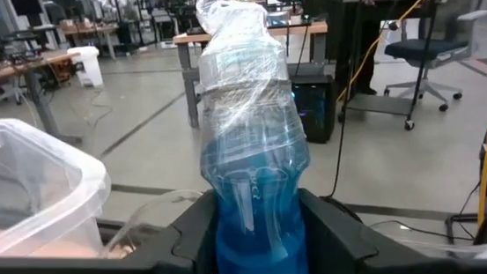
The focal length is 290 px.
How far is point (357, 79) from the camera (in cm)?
268.7
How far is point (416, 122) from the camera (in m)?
2.479
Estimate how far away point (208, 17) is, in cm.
10.3
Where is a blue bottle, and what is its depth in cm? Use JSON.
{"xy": [253, 194], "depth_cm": 8.3}
